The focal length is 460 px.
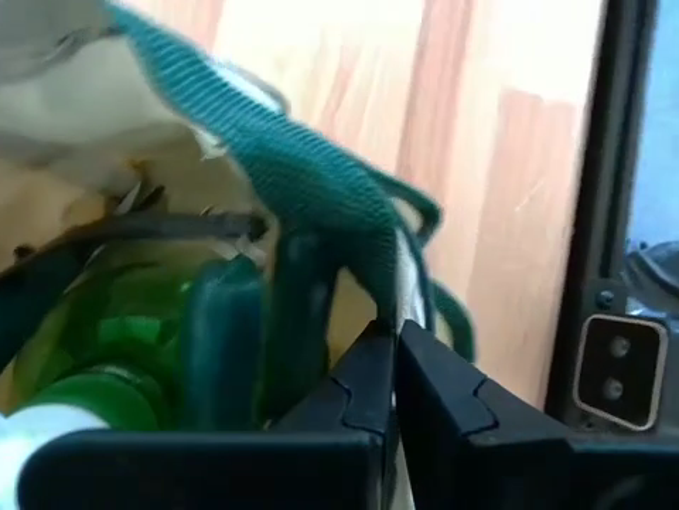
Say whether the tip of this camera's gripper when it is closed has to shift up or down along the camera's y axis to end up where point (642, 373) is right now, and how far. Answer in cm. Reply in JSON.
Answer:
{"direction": "down", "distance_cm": 2.9}

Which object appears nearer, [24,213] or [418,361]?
[418,361]

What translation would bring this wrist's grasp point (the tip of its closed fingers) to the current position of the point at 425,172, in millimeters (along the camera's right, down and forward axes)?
(31, -61, 118)

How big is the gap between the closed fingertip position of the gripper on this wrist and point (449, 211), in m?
0.13

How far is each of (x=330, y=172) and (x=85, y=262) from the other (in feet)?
0.38

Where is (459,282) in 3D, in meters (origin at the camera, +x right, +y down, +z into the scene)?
(0.059, 0.014, 0.226)

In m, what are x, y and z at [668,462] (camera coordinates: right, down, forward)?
(0.025, 0.016, 0.034)

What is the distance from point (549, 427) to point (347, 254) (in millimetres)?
68

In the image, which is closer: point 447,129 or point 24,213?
point 24,213

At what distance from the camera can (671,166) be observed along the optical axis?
3.682ft

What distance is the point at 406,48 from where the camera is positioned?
23.0cm

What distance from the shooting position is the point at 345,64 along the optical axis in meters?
0.23

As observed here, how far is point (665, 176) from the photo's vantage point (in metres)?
1.12

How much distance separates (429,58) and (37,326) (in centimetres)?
20.7

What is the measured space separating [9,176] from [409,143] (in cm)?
17.7

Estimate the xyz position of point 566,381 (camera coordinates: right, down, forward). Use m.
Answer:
(0.114, 0.064, 0.227)

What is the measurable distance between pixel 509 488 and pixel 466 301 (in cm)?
18.6

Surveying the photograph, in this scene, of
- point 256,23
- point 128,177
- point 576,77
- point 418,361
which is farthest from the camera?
point 576,77

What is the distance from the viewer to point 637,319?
193mm

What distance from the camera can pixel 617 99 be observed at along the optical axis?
9.48 inches

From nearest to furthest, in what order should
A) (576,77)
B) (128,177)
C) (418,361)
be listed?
(418,361) < (128,177) < (576,77)

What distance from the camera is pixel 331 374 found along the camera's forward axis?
0.08m

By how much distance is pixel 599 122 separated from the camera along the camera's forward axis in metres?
0.24

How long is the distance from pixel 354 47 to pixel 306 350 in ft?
0.54

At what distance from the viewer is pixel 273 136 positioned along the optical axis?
10.7 cm

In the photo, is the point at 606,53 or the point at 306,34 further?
the point at 606,53

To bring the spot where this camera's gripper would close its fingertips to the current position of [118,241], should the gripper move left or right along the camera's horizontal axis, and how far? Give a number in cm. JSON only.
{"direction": "left", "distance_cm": 9.5}
